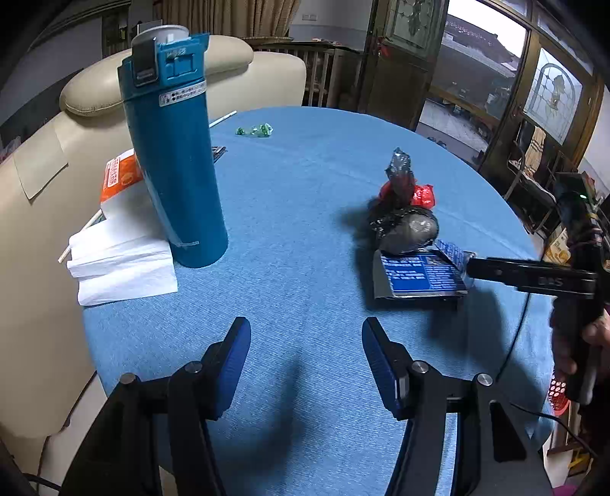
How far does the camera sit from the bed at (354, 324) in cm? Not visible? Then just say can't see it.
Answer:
can't see it
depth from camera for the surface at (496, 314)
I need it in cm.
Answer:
22.3
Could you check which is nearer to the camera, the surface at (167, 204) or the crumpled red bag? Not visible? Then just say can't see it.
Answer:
surface at (167, 204)
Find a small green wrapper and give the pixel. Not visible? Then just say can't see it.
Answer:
(256, 131)
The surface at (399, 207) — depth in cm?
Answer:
24.0
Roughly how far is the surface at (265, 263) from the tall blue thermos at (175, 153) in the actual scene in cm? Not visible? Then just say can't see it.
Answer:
14.2
